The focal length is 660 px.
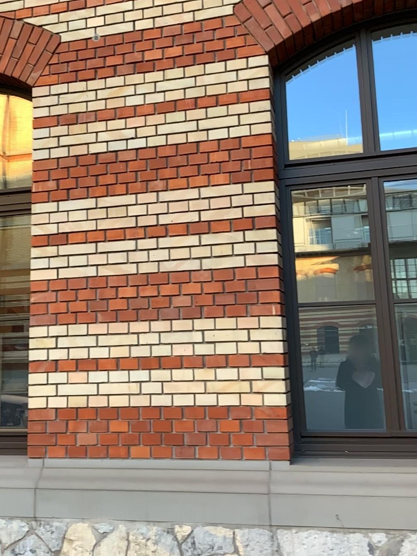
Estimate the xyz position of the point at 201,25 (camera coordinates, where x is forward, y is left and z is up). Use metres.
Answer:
(4.01, 0.04, 1.56)

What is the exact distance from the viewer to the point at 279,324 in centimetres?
376

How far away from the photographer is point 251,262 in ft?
12.5

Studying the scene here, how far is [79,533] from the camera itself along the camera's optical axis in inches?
147

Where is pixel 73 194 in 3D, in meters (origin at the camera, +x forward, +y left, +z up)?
(4.09, 0.84, 0.52)

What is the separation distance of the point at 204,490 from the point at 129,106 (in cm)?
229

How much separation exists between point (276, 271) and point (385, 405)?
960 millimetres

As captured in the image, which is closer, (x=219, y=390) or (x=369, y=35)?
(x=219, y=390)

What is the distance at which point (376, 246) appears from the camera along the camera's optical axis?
3.89 meters

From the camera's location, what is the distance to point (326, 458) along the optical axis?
3.64m

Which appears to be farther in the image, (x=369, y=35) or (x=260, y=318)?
(x=369, y=35)

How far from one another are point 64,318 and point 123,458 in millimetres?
893

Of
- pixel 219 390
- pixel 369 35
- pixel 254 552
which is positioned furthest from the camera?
pixel 369 35

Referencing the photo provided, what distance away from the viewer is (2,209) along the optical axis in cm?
451

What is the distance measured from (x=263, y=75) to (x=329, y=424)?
6.78ft

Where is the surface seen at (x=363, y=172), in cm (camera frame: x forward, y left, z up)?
(394, -92, 63)

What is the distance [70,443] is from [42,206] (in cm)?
145

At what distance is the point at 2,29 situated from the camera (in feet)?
14.3

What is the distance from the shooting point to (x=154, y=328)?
389 cm

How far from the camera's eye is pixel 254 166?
3.85m

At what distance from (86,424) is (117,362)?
0.41 m

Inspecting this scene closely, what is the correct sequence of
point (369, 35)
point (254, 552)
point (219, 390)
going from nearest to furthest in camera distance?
point (254, 552), point (219, 390), point (369, 35)

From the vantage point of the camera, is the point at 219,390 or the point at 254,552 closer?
the point at 254,552
